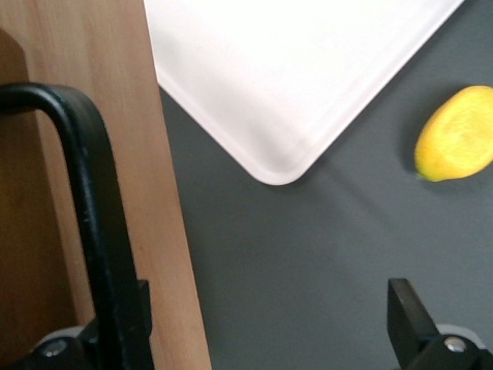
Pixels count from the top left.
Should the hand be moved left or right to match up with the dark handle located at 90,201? left
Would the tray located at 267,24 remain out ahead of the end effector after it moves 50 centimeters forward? no
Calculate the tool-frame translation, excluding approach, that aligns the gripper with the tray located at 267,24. left by 1.3 centimeters, then up by 13.9 centimeters
